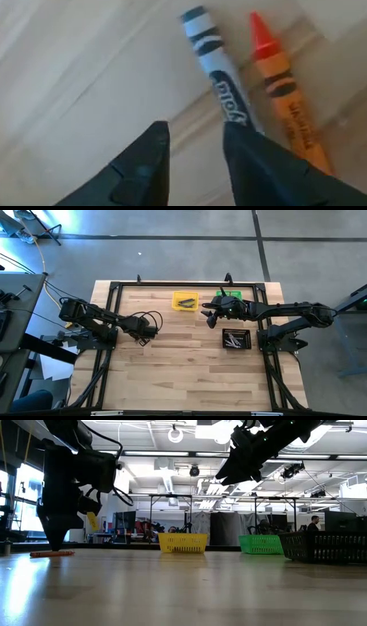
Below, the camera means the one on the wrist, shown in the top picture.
In the end effector's frame, what's the up/down move from the current aim to the orange crayon at (283, 97)?
Answer: 15mm up in the wrist view.
Before grasping the orange crayon at (283, 97), does the gripper need to go left?
Answer: No
How far away from the viewer does the orange crayon at (283, 97) sit?
Answer: 103mm.
Shift needed to aim at the grey-blue crayon at (232, 110), excluding any forward motion?
Answer: The move is 9mm to the right and 9mm up.
